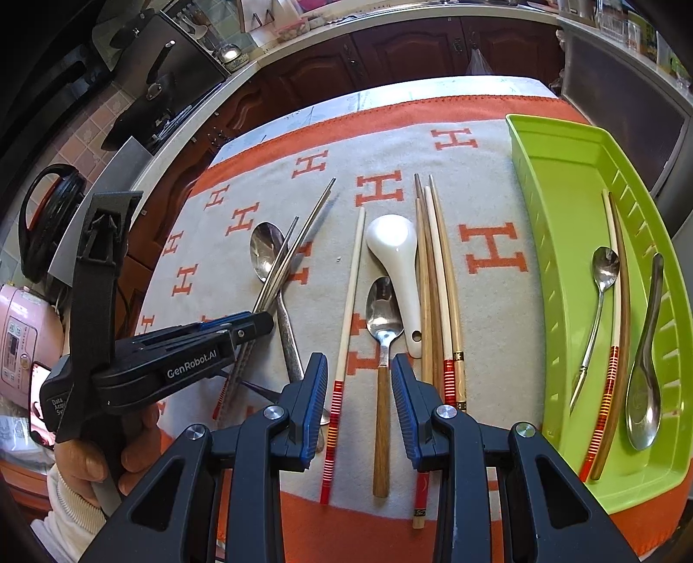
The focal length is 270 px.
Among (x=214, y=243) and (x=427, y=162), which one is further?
(x=214, y=243)

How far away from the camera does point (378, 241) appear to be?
19.6 centimetres

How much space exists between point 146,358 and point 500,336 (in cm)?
20.4

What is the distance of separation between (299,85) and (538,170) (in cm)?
97.6

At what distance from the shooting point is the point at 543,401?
0.128 metres

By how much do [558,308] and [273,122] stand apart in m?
0.566

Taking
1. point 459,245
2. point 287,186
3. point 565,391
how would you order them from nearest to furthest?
point 565,391, point 459,245, point 287,186

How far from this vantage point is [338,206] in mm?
252

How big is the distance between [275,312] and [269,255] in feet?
0.175

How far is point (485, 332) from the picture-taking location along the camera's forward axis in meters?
0.161

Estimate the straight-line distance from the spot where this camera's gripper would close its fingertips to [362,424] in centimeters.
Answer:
5.8

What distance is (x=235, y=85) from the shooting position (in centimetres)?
56.8

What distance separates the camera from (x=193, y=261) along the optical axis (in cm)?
31.2

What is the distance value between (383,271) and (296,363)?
9.8 cm

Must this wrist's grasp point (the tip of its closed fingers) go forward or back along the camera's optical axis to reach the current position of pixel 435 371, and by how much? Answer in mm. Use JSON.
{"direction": "forward", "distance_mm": 26}

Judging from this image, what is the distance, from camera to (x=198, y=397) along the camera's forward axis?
0.716ft

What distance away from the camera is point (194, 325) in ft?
0.602

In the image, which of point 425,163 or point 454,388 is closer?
point 454,388

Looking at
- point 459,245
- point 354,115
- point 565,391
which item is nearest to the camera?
point 565,391

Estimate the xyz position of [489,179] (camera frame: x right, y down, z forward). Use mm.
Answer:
(122, -110, 207)

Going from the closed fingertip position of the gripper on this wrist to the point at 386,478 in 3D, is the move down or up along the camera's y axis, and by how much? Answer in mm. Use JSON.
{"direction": "down", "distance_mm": 77}

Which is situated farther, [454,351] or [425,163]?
[425,163]

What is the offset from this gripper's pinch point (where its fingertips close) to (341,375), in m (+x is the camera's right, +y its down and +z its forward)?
(-0.013, 0.018, 0.051)

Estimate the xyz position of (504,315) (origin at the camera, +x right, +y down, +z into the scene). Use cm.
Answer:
(9.9, 1.2, 16.0)

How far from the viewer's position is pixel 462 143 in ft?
0.774

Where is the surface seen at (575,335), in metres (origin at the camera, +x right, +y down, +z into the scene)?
(0.147, 0.026, 0.133)

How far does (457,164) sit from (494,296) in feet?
0.471
